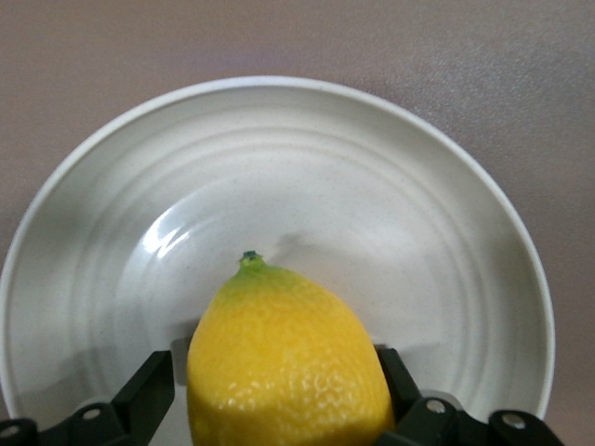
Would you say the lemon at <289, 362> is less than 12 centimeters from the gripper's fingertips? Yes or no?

yes

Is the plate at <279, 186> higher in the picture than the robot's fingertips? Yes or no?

Yes.

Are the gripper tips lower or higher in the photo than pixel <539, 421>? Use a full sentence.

The gripper tips are higher in the photo.

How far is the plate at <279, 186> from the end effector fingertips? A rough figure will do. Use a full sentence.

The gap between the jaw tips and the plate at <279, 186> is about 3 inches.

